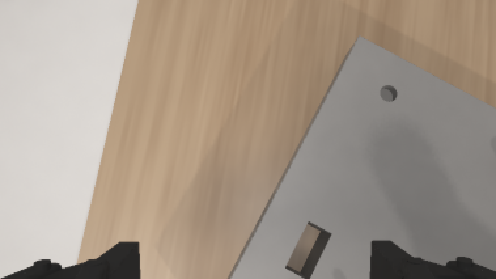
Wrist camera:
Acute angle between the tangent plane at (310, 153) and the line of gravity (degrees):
90
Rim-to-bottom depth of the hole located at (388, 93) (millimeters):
7
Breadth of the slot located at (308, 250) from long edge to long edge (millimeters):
15
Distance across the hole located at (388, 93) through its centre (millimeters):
10
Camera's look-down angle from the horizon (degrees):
79
